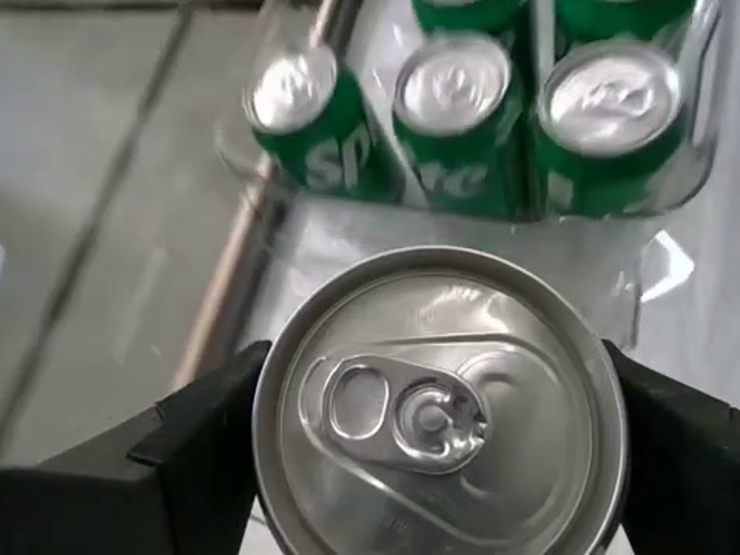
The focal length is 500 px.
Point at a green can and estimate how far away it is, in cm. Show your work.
Position in the image: (313, 124)
Edge pixels: (282, 56), (347, 196)
Apparent size = sqrt((347 - 282)^2 + (196 - 56)^2) = 154 px
Physical size: about 8.4 cm
Depth = focal length * physical size / apparent size = 500 * 8.4 / 154 = 27.3 cm
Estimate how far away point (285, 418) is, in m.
0.09
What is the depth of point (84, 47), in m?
2.06
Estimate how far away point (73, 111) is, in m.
1.94
